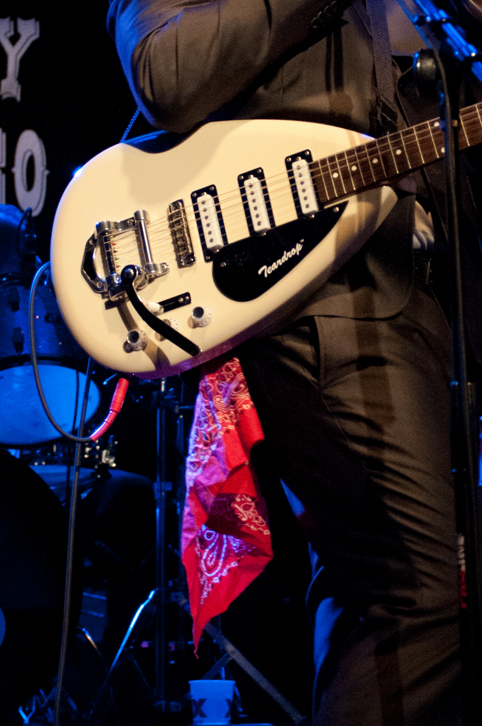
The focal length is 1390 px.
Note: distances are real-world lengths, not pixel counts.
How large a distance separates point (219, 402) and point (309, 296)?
246 millimetres

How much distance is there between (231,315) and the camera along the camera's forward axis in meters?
2.31

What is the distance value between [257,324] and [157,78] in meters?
0.44

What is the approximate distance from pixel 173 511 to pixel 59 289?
11.6 ft

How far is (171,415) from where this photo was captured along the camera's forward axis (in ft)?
19.6

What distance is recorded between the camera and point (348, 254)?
233 cm

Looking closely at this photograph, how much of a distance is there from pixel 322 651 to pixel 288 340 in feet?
1.65

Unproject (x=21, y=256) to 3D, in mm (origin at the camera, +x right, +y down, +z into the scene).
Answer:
(-869, -428, 5602)

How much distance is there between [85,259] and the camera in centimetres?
243

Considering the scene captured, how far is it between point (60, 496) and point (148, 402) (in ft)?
1.59

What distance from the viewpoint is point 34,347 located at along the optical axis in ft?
8.55

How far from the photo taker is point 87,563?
577 cm

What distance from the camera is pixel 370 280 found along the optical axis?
235cm

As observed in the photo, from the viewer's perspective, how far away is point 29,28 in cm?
731

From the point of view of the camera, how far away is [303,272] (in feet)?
7.54

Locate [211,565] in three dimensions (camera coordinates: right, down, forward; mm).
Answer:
(-48, 342, 2443)

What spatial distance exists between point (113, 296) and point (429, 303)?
543 millimetres

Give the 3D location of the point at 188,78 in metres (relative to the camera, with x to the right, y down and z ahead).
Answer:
(-0.09, -0.46, 2.25)
